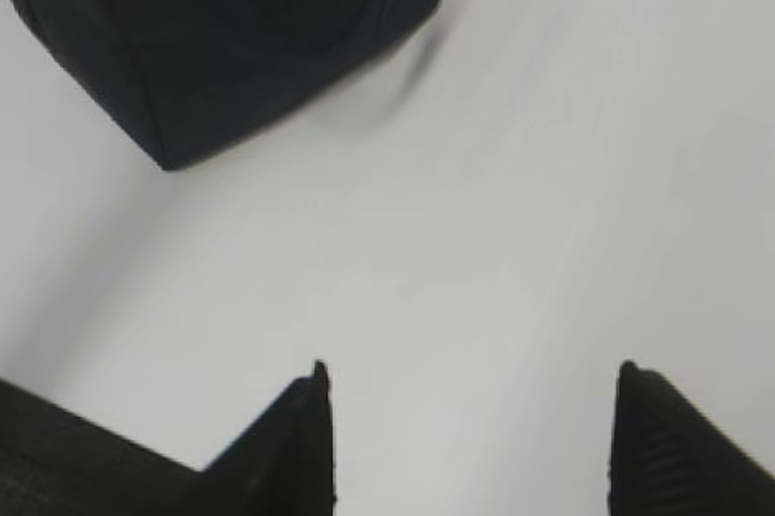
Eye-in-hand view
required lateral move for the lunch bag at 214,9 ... left
